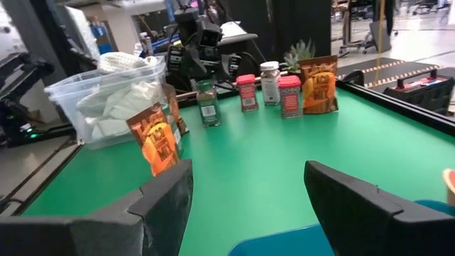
Are my fingertips within 22 inches of the orange-brown packet seen at (318, 84)?
Answer:
yep
